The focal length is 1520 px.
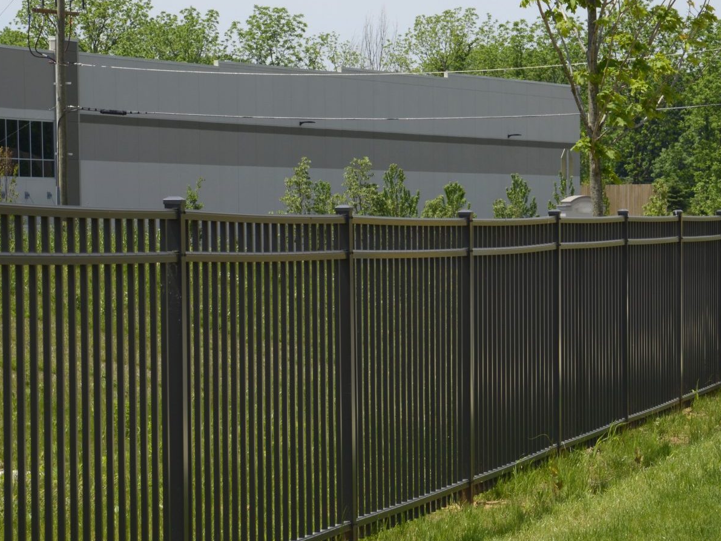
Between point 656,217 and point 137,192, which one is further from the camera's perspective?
point 137,192

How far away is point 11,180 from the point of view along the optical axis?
57702 mm

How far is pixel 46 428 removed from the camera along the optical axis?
610 centimetres

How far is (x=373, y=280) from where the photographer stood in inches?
347

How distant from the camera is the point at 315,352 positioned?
8227 millimetres

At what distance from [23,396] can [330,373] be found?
264 centimetres

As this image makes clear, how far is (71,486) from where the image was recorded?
6233 millimetres

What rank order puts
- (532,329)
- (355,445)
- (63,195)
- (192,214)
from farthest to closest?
(63,195), (532,329), (355,445), (192,214)

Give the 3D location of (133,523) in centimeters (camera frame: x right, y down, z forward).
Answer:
(-100, 111, 668)

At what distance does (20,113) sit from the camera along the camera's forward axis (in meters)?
73.0

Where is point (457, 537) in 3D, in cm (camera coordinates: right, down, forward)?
(59, 161, 911)

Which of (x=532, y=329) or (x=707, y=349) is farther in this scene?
(x=707, y=349)

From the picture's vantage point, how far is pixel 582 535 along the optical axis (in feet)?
28.9

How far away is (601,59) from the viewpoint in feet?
55.4

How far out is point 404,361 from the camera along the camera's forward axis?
9.18m

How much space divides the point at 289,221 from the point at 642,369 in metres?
6.57

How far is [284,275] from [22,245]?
2.12 meters

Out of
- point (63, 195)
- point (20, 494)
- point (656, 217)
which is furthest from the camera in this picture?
point (63, 195)

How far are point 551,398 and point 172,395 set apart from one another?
509cm

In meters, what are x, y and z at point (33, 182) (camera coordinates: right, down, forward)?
(-15.39, -4.10, 72.67)

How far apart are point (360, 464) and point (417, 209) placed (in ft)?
192

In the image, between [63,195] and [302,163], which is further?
[302,163]

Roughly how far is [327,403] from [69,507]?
2.34 m
